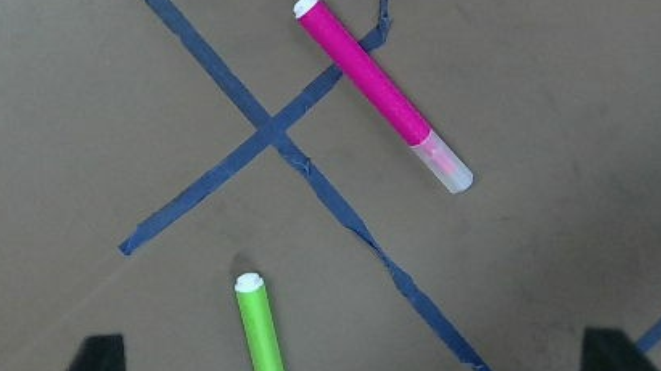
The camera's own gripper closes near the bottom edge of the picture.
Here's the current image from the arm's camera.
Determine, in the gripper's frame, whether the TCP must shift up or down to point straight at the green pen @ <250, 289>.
down
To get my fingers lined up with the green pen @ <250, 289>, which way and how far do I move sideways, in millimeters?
left by 36 mm
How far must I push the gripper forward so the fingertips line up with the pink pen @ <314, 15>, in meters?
~0.231 m
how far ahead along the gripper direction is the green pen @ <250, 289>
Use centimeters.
~22.6 cm
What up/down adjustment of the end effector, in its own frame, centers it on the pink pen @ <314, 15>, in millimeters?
up by 71 mm
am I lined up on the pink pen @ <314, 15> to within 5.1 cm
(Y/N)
N
